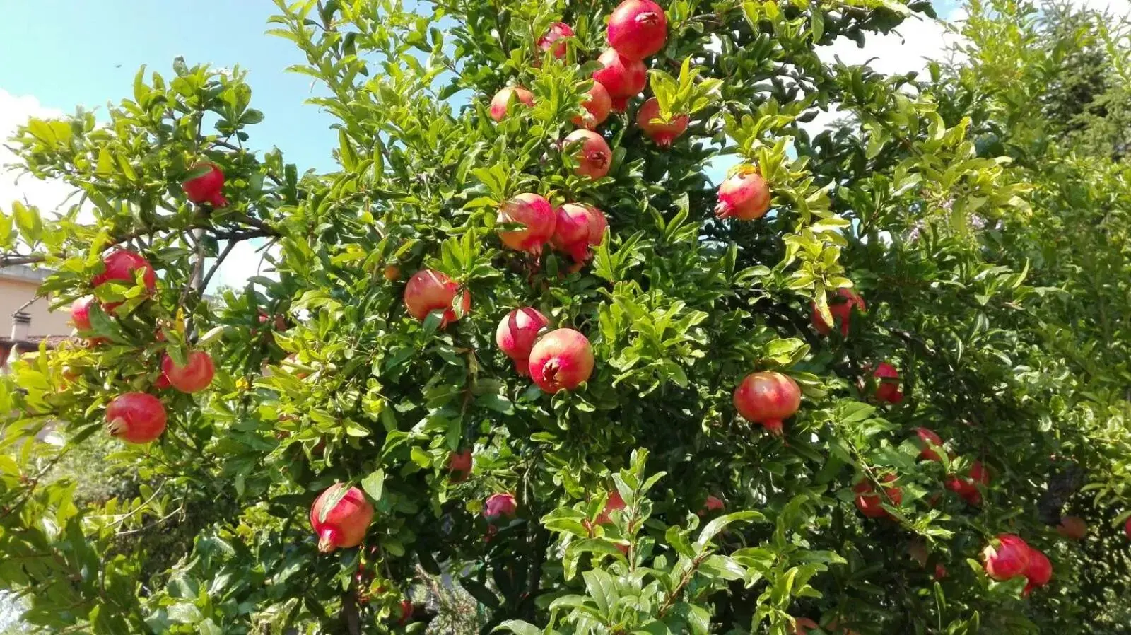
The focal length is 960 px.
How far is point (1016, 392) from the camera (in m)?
1.57
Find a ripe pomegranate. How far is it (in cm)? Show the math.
Location: (767, 399)
Endpoints: (734, 397), (800, 402)
Span in the image = √((800 - 734)² + (402 - 397)²) = 66 px
Real span ≈ 8.5 cm
Depth = focal length × real span / span in the image = 960 × 8.5 / 66 = 123.6 cm
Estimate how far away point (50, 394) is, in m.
1.34
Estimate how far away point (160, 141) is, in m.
1.43
